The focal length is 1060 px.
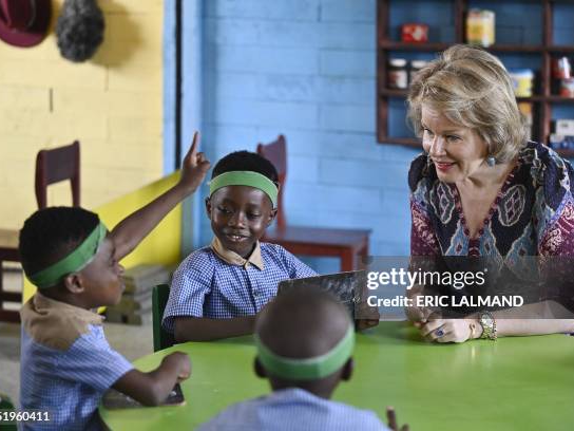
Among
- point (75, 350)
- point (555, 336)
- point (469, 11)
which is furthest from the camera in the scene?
point (469, 11)

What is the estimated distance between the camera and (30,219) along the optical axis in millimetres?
2083

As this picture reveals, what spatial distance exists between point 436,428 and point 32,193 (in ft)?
13.7

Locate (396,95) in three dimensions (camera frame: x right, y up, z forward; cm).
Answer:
(55, 60, 530)

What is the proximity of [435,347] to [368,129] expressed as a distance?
9.95 ft

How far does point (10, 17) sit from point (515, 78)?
8.30ft

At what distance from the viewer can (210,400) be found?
2099mm

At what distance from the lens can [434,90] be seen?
2.64 m

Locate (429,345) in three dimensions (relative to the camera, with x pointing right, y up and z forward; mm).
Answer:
(336, -306, 2476)

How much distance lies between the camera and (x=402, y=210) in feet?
17.8

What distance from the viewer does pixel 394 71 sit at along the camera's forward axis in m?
5.25

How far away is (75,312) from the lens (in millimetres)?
2078

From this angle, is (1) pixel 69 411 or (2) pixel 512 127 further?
(2) pixel 512 127

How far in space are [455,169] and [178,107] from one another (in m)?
3.02

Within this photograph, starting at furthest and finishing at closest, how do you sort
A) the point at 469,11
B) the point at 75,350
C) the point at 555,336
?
the point at 469,11 → the point at 555,336 → the point at 75,350

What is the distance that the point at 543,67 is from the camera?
197 inches

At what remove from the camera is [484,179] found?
2763 millimetres

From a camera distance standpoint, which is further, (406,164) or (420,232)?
(406,164)

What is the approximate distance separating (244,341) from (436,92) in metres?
0.78

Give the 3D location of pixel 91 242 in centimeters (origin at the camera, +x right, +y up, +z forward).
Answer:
(-38, -5, 206)

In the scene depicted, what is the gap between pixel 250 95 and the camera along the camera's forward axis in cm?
555

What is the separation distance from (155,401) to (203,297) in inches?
23.2

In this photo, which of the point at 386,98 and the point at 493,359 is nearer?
the point at 493,359
